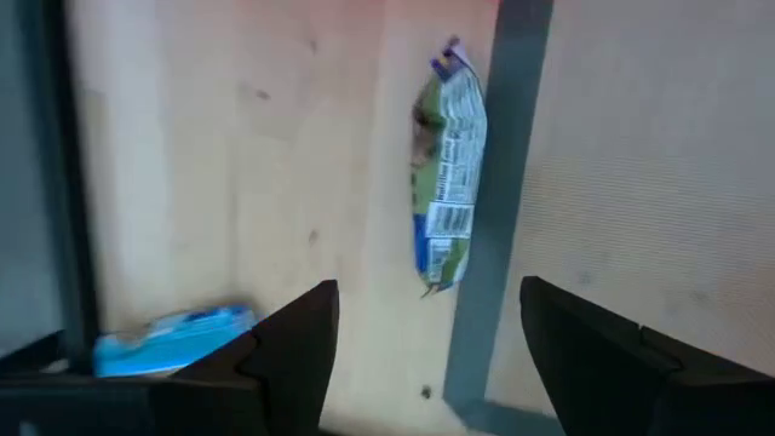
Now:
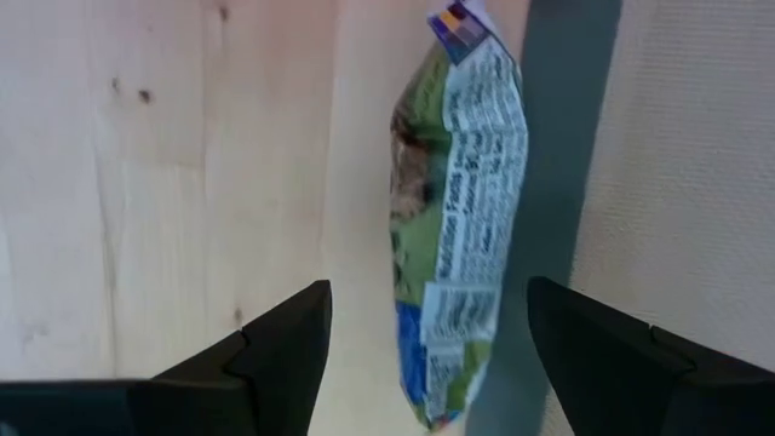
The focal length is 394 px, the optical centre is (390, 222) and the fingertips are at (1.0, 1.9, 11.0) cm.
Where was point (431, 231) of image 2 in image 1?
[432, 173]
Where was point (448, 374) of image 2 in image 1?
[443, 257]
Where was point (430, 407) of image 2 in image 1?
[431, 275]
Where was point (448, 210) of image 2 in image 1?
[443, 161]
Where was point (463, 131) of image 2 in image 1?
[451, 117]
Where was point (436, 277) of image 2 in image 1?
[435, 199]
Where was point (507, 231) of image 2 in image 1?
[477, 173]
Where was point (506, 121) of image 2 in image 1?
[475, 112]
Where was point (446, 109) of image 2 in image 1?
[441, 105]
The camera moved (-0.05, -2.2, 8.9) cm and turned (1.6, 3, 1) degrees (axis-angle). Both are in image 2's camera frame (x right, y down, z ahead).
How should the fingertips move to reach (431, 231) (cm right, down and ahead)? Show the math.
In image 1: (432, 173)
Lens distortion: small
Corrected for the turn = (432, 173) rotated by (-1.6, -3, -1) degrees = (410, 184)
Disparity in y = 184 - 231 = -47 px
Pixels from centre = 184 - 222 = -38 px
Depth = (focal length · move down - pixels from centre · move ahead) / disparity = (394 · (-2.2) - (-38) · 8.9) / (-47) = (-866.8 - (-338.2)) / (-47) = -528.6 / (-47) = 11.2 cm
Right of the camera = (x - centre x) · depth / focal length = (431 - 390) · 11.2 / 394 = 1.2 cm
Down from the camera = (y - centre y) · depth / focal length = (231 - 222) · 11.2 / 394 = 0.3 cm
Offset = (right, down, depth) - fingertips = (1.2, 0.3, 11.2) - (1.0, 1.9, 11.0) = (0.2, -1.6, 0.2) cm
If I closed now, would that point be between the fingertips? maybe
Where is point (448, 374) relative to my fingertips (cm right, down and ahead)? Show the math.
In image 1: (443, 257)
Lens distortion: small
Corrected for the turn = (443, 257) rotated by (-1.6, -3, -1) degrees = (423, 267)
Disparity in y = 267 - 374 = -107 px
Pixels from centre = 267 - 222 = 45 px
Depth = (focal length · move down - pixels from centre · move ahead) / disparity = (394 · (-2.2) - 45 · 8.9) / (-107) = (-866.8 - 400.5) / (-107) = -1267.3 / (-107) = 11.8 cm
Right of the camera = (x - centre x) · depth / focal length = (448 - 390) · 11.8 / 394 = 1.7 cm
Down from the camera = (y - centre y) · depth / focal length = (374 - 222) · 11.8 / 394 = 4.6 cm
Offset = (right, down, depth) - fingertips = (1.7, 4.6, 11.8) - (1.0, 1.9, 11.0) = (0.7, 2.7, 0.8) cm
If I closed now, would that point be between the fingertips? no
